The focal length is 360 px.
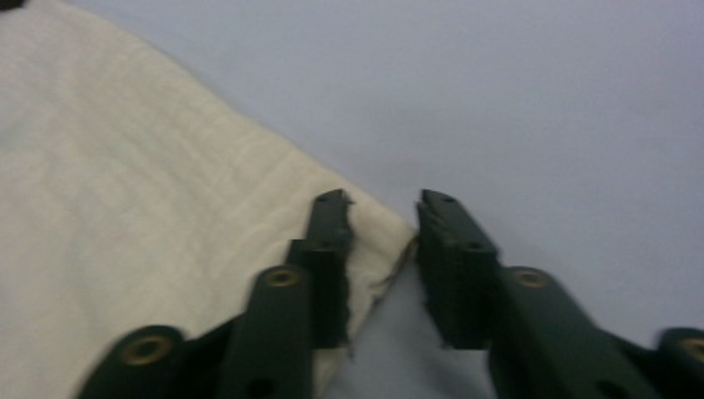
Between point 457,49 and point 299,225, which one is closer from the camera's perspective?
point 299,225

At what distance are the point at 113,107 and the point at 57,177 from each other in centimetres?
4.3

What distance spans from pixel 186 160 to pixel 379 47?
10.2 centimetres

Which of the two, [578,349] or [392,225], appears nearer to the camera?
[578,349]

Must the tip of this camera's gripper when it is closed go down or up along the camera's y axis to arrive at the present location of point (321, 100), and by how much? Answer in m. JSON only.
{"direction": "up", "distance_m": 0.048}

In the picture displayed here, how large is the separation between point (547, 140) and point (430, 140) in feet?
0.138

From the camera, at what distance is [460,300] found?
2.96 inches

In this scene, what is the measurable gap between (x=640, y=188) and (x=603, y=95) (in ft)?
0.140

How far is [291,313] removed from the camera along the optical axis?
61 mm

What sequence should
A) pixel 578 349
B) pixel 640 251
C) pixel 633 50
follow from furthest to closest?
pixel 633 50, pixel 640 251, pixel 578 349

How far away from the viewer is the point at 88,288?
5.00 inches

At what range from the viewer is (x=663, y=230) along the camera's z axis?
0.112 m

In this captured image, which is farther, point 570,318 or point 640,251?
point 640,251

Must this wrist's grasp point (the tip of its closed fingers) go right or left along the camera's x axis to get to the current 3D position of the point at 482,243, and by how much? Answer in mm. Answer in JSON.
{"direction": "right", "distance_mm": 20}

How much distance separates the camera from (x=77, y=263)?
0.445 ft

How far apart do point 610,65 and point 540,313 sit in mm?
136

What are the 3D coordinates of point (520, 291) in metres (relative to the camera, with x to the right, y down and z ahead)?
(0.032, 0.018, 0.069)

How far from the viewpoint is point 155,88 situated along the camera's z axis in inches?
7.19

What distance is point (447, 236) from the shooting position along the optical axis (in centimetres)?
8.4

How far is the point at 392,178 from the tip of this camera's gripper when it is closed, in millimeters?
22

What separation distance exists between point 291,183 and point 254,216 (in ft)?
0.062

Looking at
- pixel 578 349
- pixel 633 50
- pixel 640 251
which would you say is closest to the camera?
pixel 578 349

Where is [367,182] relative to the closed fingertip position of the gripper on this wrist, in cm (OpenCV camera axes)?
(-0.3, -1.2, 0.8)

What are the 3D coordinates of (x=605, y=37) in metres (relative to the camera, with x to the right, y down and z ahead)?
(0.111, -0.071, 0.156)

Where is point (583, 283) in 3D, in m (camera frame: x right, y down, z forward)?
(0.068, 0.025, 0.105)

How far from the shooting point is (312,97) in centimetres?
15.3

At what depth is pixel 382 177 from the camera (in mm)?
127
